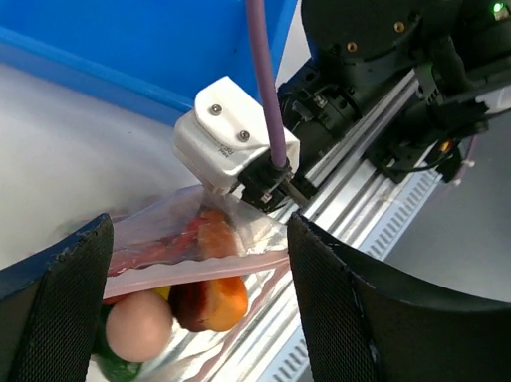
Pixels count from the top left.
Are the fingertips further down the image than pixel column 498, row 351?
no
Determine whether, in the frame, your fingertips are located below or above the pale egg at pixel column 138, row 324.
above
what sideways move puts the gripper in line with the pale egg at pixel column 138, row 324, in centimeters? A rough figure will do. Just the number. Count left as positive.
4
